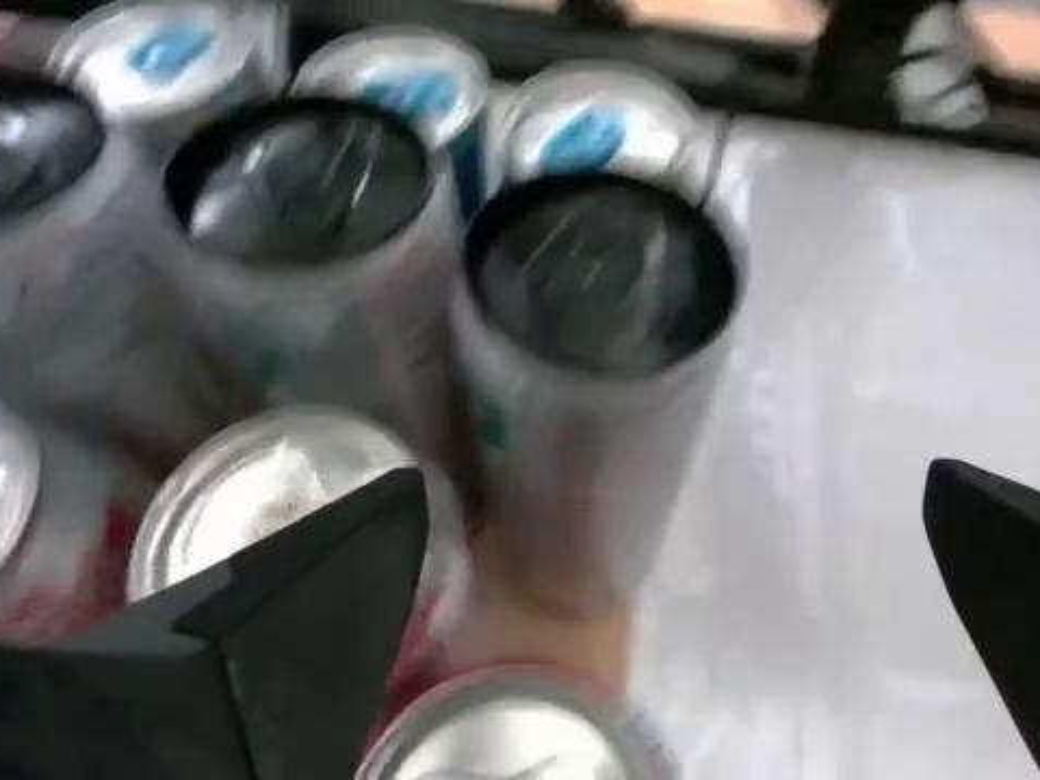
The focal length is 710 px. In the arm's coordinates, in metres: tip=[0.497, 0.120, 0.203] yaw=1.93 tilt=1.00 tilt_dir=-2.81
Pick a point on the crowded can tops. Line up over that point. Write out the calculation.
Crowded can tops: pixel (599, 274)
Spot straight below the gripper: (611, 749)
Error right in the image ≈ -0.013 m
Error up in the image ≈ 0.046 m
Image right, in the arm's axes = (cos(yaw), sin(yaw)) = (cos(1.93), sin(1.93)) = (-0.352, 0.936)
Image up, in the arm's axes = (-sin(yaw), cos(yaw)) = (-0.936, -0.352)
Move = error right × image right + error up × image up = -0.013 × (-0.352, 0.936) + 0.046 × (-0.936, -0.352) = (-0.038, -0.028) m
New position = tip + move = (0.497, 0.120) + (-0.038, -0.028) = (0.459, 0.092) m
Distance to move = √((-0.038)² + (-0.028)²) = 0.047 m
Lined up already (within 0.02 m)? 0.047 ≥ 0.02, so no
